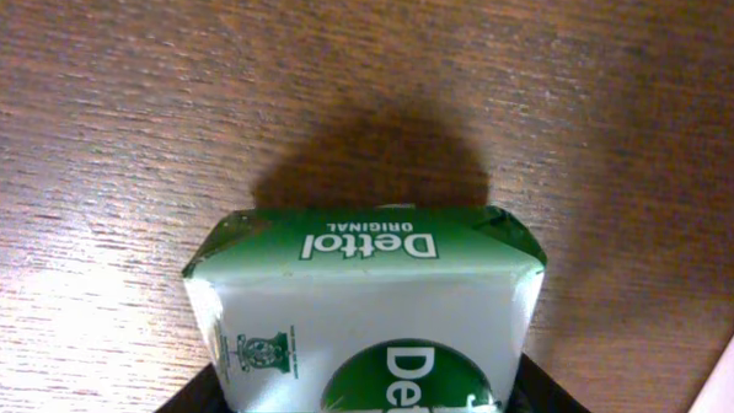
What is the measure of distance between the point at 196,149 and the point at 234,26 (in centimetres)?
2.4

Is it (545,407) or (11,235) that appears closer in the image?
(545,407)

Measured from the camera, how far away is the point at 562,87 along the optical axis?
72 millimetres

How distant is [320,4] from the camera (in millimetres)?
67

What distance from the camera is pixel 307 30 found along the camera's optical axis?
0.225 feet

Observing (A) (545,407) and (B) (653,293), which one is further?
(B) (653,293)

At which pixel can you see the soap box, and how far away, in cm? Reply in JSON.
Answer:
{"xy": [367, 293], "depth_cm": 5.7}

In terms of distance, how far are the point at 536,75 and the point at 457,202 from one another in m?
0.028

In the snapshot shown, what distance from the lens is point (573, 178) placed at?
7.9 centimetres

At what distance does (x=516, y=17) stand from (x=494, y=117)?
0.017m

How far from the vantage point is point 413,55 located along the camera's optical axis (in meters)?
0.070

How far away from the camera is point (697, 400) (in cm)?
10.3

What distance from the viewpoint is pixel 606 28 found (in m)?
0.068

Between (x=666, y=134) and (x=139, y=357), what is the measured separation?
12.9 cm

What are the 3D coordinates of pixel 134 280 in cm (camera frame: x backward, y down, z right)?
(-9.1, 1.7, -5.3)

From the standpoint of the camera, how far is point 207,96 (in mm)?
74

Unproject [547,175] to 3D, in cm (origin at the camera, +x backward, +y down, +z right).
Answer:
(-7.9, -0.6, 3.6)
